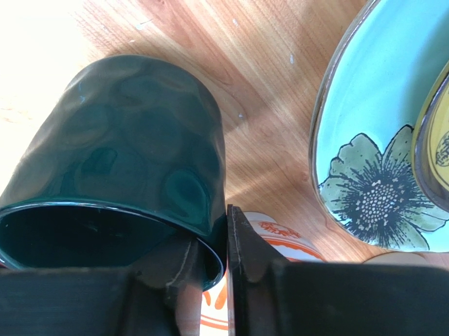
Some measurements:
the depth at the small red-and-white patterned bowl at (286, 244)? roughly 186 millimeters
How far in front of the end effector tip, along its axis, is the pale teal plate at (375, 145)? roughly 27 millimeters
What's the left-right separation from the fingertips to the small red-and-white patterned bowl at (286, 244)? 44 millimeters right
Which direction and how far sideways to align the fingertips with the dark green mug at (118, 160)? 30 millimeters left
